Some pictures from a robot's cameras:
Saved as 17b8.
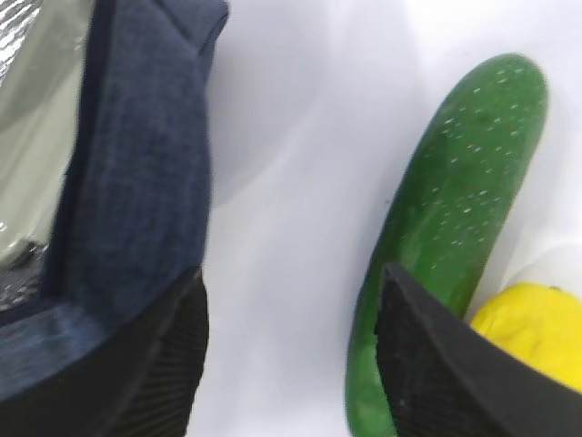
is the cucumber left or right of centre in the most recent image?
right

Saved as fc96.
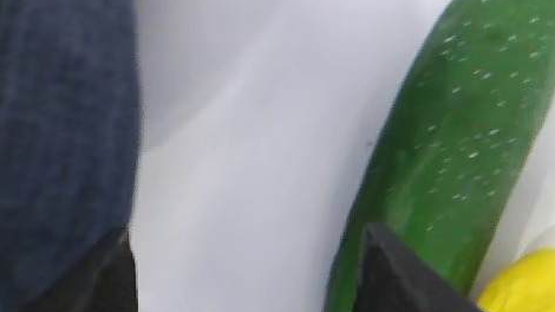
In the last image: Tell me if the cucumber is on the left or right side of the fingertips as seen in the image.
right

